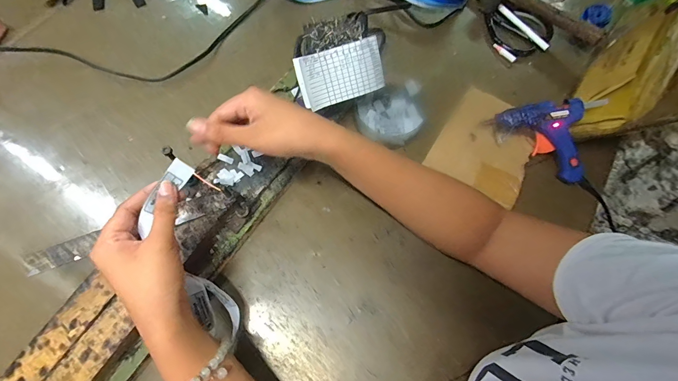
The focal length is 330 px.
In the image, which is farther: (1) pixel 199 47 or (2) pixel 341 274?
(1) pixel 199 47

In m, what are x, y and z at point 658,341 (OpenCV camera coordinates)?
(0.189, 0.089, 0.196)

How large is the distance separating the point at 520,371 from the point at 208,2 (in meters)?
0.670

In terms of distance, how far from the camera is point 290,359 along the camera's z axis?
1.200 feet

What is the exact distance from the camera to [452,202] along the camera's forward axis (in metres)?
0.327

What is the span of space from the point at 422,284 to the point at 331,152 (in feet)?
0.660

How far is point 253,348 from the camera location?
36.9 centimetres

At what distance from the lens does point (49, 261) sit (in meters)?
0.345

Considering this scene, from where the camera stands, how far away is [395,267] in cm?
40.5

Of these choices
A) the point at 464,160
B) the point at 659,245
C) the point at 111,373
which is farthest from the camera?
the point at 464,160

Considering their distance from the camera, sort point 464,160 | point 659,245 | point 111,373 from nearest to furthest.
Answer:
point 659,245
point 111,373
point 464,160

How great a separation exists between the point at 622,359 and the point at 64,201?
0.571 metres

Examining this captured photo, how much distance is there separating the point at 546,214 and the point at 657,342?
0.932ft

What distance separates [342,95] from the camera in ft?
1.325

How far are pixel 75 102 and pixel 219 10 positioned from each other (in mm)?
267

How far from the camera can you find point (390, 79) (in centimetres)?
50.4

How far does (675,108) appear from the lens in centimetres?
39.8

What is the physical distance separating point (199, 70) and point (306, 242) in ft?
1.028

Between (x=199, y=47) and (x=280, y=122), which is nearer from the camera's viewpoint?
(x=280, y=122)

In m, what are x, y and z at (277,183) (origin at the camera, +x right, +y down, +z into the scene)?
(-0.079, -0.009, 0.425)

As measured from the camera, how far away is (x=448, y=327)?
376 millimetres

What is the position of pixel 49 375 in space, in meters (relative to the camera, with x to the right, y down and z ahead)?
(-0.276, 0.176, 0.317)

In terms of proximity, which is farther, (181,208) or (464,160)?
(464,160)
